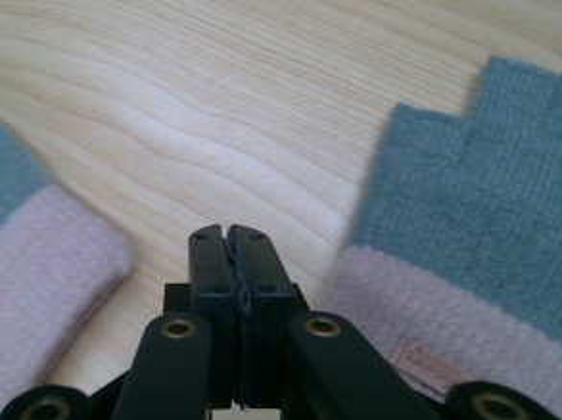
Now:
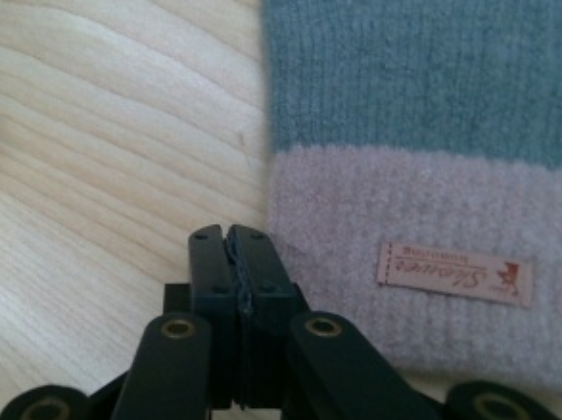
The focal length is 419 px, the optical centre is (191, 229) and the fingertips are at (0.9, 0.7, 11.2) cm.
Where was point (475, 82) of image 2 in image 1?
[515, 254]
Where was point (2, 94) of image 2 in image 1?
[154, 231]
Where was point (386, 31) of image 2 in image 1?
[463, 194]
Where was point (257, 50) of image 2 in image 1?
[364, 172]
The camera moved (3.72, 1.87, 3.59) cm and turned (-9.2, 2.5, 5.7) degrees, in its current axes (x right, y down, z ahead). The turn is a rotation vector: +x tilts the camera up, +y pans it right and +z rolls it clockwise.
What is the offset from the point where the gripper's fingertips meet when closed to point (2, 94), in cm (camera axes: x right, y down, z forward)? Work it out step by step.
Same point in image 1: (154, 231)
Lens distortion: small
Without the rotation = (154, 231) rotated by (9.2, -2.5, -5.7) degrees = (132, 168)
Shift in x = 132 − 2 = 130 px
Pixels from centre = 132 − 191 = -59 px
Depth = (focal length × move right − pixels from centre × move ahead) ÷ shift = (419 × 3.72 − (-59) × 3.59) ÷ 130 = (1558.68 − (-211.81)) ÷ 130 = 1770.49 ÷ 130 = 13.6 cm
Right of the camera = (x − centre x) × depth ÷ focal length = (2 − 191) × 13.6 ÷ 419 = -6.1 cm
Down from the camera = (y − centre y) × depth ÷ focal length = (94 − 229) × 13.6 ÷ 419 = -4.4 cm
From the fingertips = (right, down, depth) − fingertips = (-6.1, -4.4, 13.6) − (0.9, 0.7, 11.2) = (-7.0, -5.1, 2.4) cm
Between the fingers? no
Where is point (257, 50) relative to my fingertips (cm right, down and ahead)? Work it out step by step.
Same point in image 1: (364, 172)
Lens distortion: small
Without the rotation = (364, 172) rotated by (9.2, -2.5, -5.7) degrees = (339, 86)
Shift in x = 339 − 257 = 82 px
Pixels from centre = 339 − 191 = 148 px
Depth = (focal length × move right − pixels from centre × move ahead) ÷ shift = (419 × 3.72 − 148 × 3.59) ÷ 82 = (1558.68 − 531.32) ÷ 82 = 1027.36 ÷ 82 = 12.5 cm
Right of the camera = (x − centre x) × depth ÷ focal length = (257 − 191) × 12.5 ÷ 419 = 2.0 cm
Down from the camera = (y − centre y) × depth ÷ focal length = (50 − 229) × 12.5 ÷ 419 = -5.3 cm
From the fingertips = (right, down, depth) − fingertips = (2.0, -5.3, 12.5) − (0.9, 0.7, 11.2) = (1.1, -6.0, 1.3) cm
Between the fingers? no
